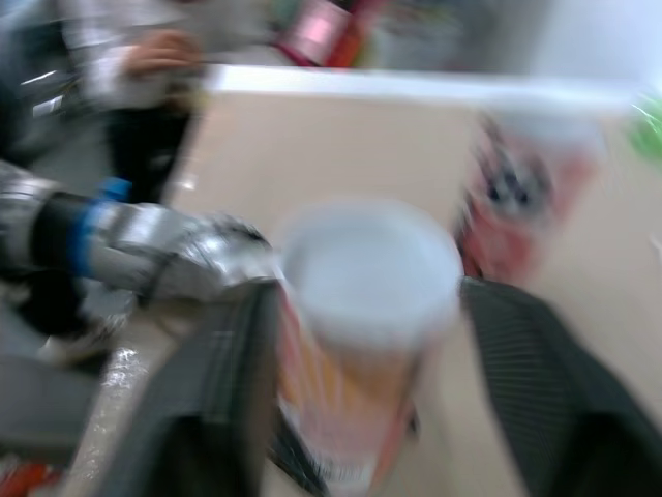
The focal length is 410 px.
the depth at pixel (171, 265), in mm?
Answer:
The camera is 279 mm from pixel (171, 265).
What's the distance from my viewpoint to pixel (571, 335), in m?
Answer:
Pixel (571, 335) sits about 0.072 m away.
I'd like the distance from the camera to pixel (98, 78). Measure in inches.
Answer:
Estimated at 33.1 in.
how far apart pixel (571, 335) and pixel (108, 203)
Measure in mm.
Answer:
Around 315 mm.
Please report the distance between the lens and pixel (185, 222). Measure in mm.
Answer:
294 mm or so.
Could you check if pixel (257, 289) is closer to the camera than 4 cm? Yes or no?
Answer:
no
